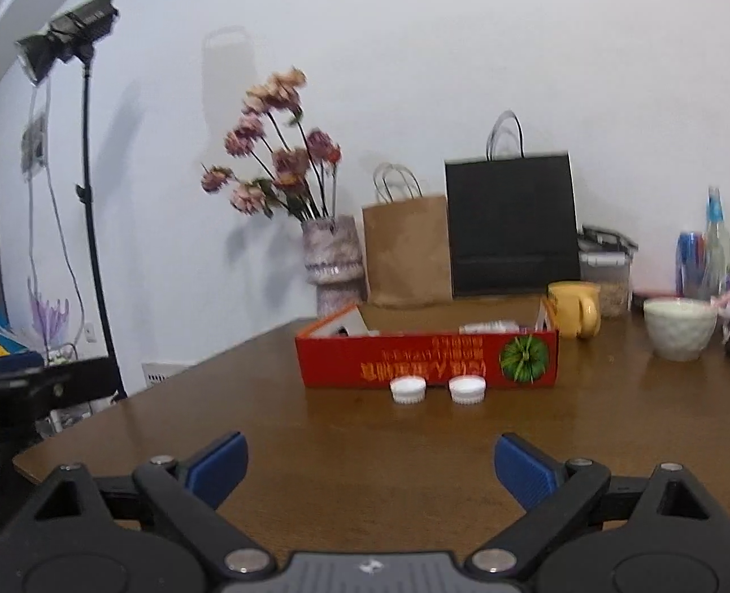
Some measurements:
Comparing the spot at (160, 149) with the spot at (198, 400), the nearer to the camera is the spot at (198, 400).
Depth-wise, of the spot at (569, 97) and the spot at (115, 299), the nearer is the spot at (569, 97).
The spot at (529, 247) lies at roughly 0.76 m from the camera.
